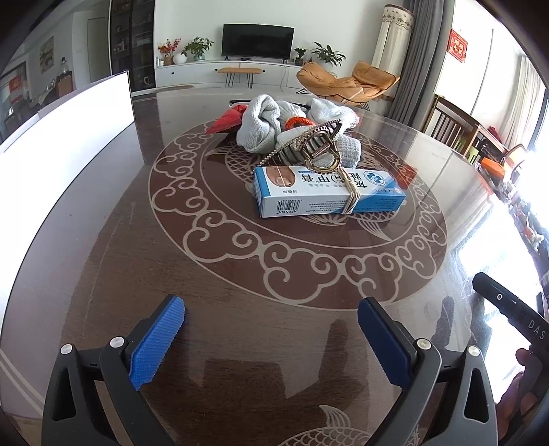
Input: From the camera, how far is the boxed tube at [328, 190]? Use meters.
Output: Its depth is about 0.156 meters.
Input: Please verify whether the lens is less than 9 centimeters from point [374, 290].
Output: No
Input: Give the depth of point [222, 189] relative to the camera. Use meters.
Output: Point [222, 189] sits about 0.179 meters away.
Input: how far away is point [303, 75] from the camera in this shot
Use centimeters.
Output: About 134.8 centimeters from the camera.
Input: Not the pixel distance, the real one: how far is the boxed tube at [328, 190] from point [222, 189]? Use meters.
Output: I get 0.090 meters.
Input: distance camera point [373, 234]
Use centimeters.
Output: Its depth is about 16.4 centimeters.
